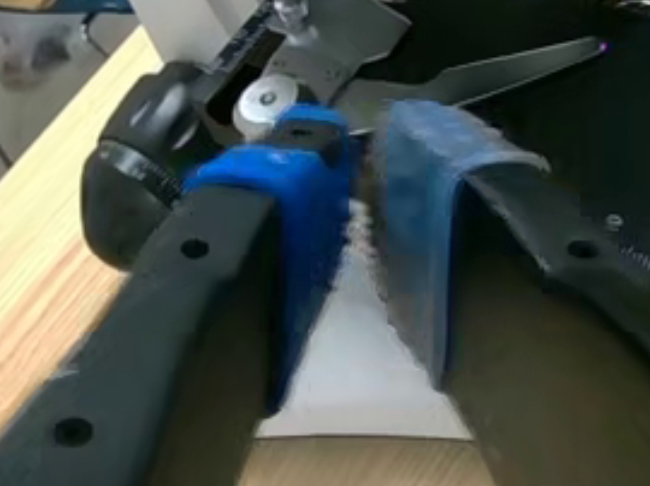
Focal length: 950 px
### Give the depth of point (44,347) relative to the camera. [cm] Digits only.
42.9

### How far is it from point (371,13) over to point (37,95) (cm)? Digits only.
140.9

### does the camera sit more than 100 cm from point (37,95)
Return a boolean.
true

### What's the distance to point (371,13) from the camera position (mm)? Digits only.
205

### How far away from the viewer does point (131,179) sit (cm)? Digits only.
26.7

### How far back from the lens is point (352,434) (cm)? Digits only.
36.1

